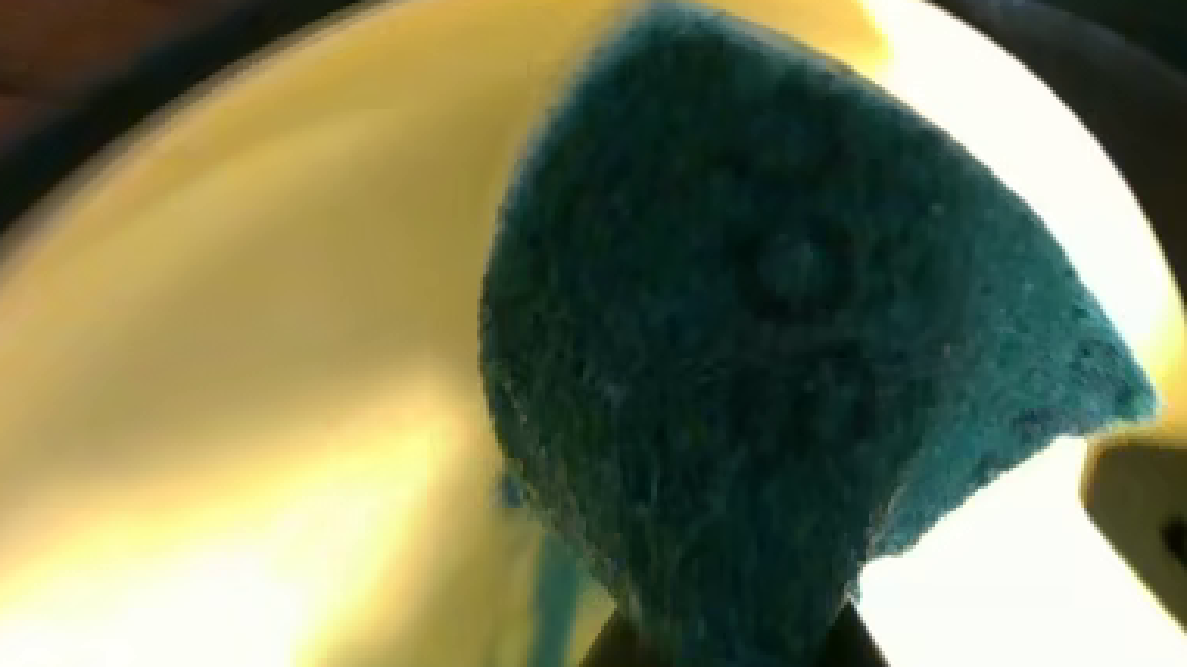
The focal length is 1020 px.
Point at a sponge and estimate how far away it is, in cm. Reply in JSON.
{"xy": [799, 335], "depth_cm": 7.5}
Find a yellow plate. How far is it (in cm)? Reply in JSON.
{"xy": [147, 581], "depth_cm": 10.2}
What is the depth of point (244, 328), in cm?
10.4
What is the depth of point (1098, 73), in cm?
16.5
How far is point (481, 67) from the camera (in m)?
0.111
